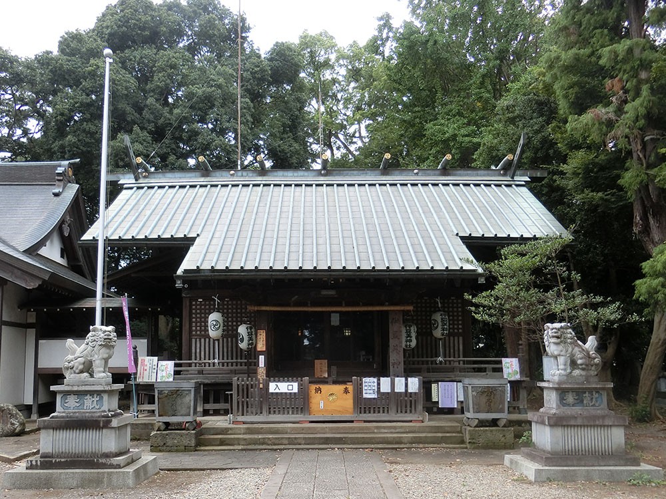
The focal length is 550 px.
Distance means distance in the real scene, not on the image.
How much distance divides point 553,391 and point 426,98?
799 inches

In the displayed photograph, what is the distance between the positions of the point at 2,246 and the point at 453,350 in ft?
40.0

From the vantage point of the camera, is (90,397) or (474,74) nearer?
(90,397)

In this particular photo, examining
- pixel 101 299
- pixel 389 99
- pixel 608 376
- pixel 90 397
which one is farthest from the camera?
pixel 389 99

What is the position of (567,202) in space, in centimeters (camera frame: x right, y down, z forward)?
(742, -148, 1730)

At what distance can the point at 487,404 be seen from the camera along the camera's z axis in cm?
1111

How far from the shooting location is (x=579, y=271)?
17250 millimetres

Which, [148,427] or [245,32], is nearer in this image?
[148,427]

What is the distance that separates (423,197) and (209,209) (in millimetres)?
6186

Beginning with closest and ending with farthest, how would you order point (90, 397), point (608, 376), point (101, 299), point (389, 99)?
point (90, 397) → point (101, 299) → point (608, 376) → point (389, 99)

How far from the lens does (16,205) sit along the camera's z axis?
18656 millimetres

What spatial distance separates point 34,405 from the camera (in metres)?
15.1

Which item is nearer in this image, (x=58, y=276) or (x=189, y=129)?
(x=58, y=276)

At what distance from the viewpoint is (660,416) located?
1409cm

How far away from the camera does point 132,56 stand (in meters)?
26.7

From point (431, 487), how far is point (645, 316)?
7.46 meters

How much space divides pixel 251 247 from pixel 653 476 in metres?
8.90

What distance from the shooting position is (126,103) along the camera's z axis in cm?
2528

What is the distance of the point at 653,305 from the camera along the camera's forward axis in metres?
11.5

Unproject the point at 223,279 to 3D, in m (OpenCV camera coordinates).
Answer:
(-2.49, 0.69, 12.45)

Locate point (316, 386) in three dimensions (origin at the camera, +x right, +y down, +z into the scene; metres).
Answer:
(-0.36, 2.94, 11.69)

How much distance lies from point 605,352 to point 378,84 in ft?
57.5

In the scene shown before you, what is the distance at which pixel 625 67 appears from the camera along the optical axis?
1183 centimetres
